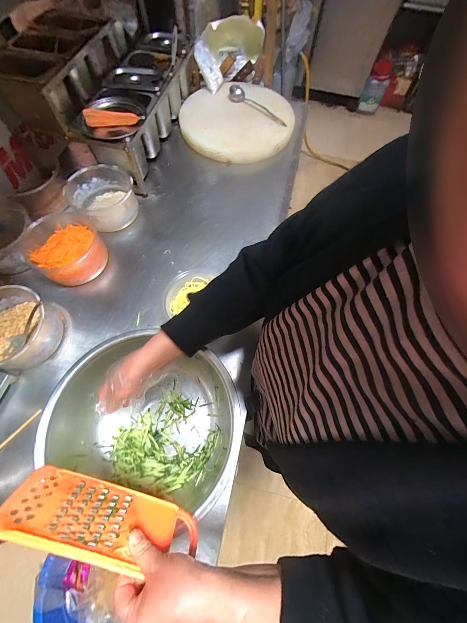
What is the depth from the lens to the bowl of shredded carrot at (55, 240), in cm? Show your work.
Opposite edges: (22, 250), (107, 250)
Physical size across the line of sight ≈ 22.6 cm
Size in the image = 107 − 22 = 85 px
Focal length ≈ 240 px
Depth = focal length × physical size ÷ size in the image = 240 × 22.6 ÷ 85 = 63.8 cm
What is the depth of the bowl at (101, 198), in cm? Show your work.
Opposite edges: (66, 197), (136, 197)
Physical size across the line of sight ≈ 20.6 cm
Size in the image = 136 − 66 = 70 px
Depth = focal length × physical size ÷ size in the image = 240 × 20.6 ÷ 70 = 70.6 cm
